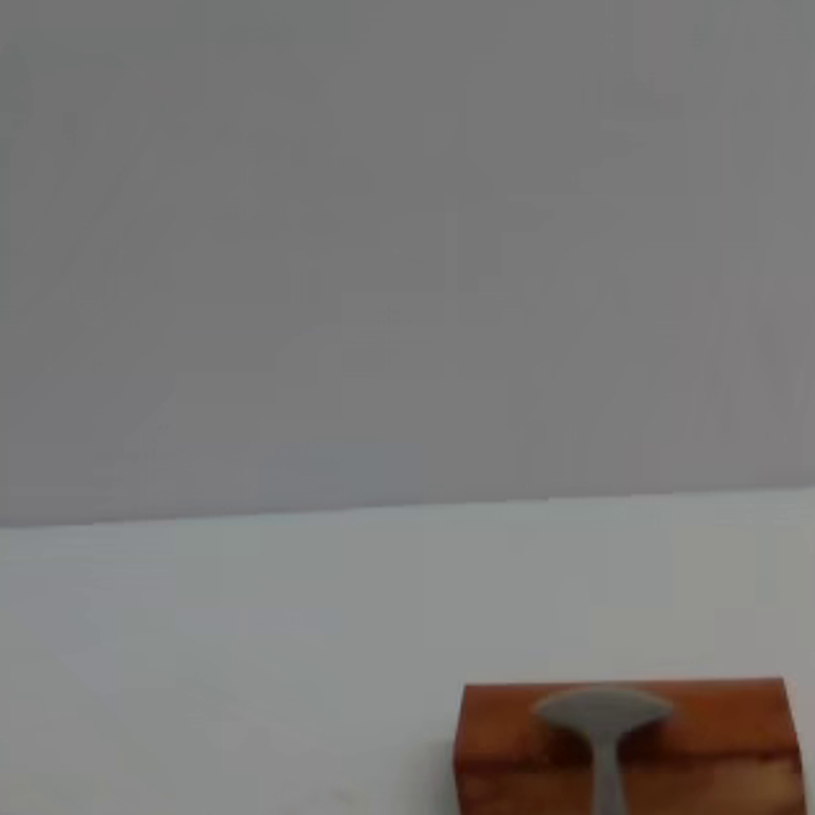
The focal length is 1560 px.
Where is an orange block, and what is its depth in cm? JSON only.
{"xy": [630, 759], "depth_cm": 28.3}
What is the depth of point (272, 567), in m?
0.432
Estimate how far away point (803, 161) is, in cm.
41.4
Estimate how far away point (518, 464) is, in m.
0.453
